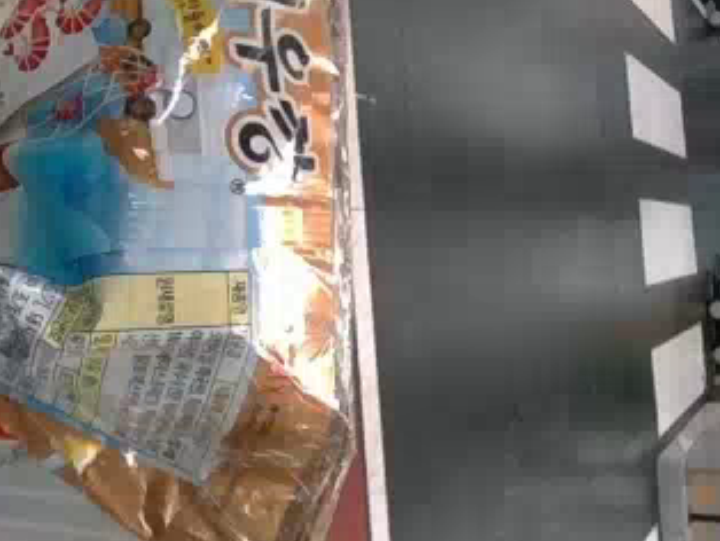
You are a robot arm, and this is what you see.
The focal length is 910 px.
camera to pixel [225, 212] distance pls
0.17 m

Camera distance of pixel [429, 152]?
3.15 m

ok so pixel [622, 17] and pixel [115, 228], which one is further away from the camera in this shot
Pixel [622, 17]

Tell me the distance from the viewpoint to pixel [475, 498].
3.39 m

What's the camera's distance to pixel [569, 221]?
4.40 m

What is the depth value of pixel [1, 186]?
0.17 m

